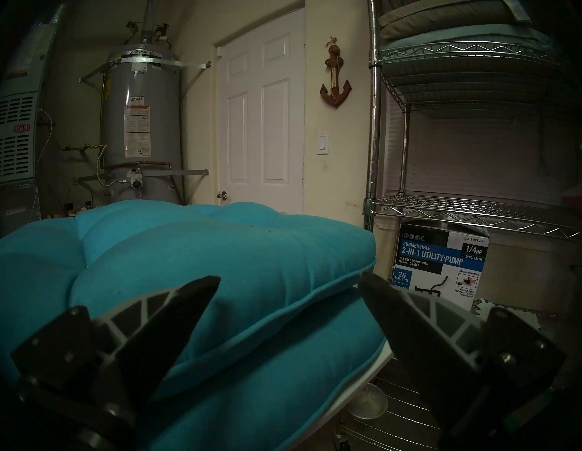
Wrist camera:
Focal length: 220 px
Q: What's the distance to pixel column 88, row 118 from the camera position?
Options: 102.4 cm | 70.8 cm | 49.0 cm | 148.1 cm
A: 148.1 cm
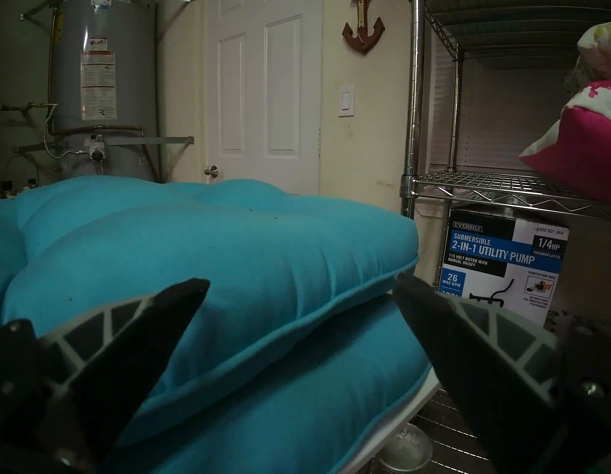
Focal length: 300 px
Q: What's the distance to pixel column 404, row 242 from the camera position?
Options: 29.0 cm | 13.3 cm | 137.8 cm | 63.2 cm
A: 29.0 cm
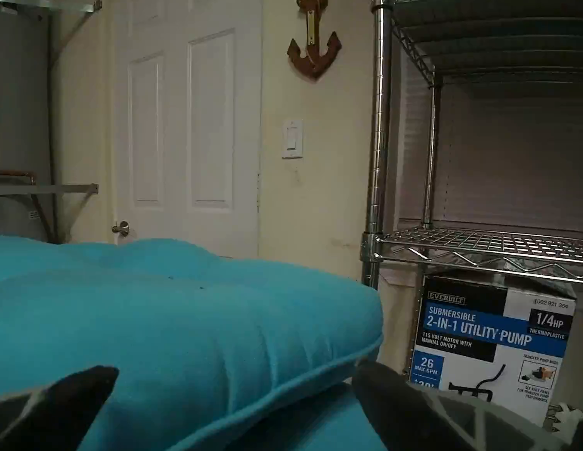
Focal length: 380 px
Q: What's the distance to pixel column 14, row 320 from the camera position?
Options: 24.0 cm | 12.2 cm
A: 12.2 cm
